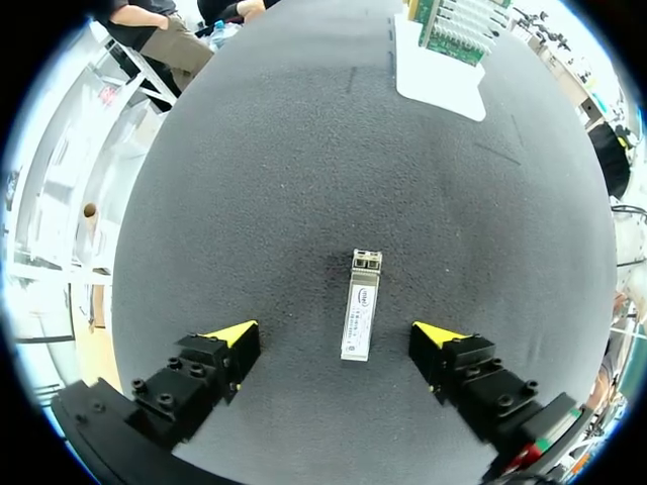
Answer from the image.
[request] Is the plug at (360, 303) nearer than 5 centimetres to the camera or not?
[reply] no
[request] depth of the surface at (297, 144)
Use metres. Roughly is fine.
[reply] 0.12 metres
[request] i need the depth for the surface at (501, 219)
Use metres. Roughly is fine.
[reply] 0.11 metres
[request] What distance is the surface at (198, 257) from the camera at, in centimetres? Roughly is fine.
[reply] 11 centimetres
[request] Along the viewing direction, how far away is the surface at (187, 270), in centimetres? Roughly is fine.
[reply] 11 centimetres
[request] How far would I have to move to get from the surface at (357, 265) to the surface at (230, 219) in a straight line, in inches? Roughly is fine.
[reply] 3 inches
